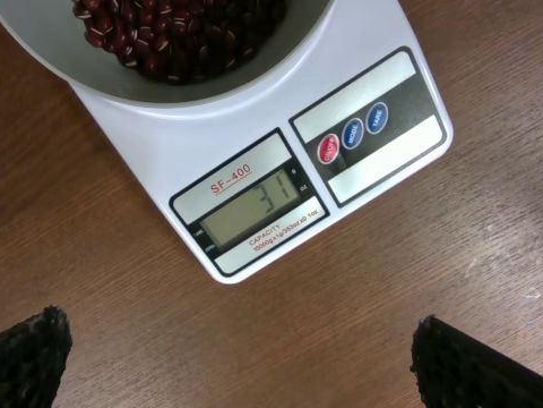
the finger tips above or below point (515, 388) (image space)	above
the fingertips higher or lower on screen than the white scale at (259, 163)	lower
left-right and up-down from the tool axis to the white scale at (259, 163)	right 0.7cm, up 0.8cm
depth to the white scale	18.8cm
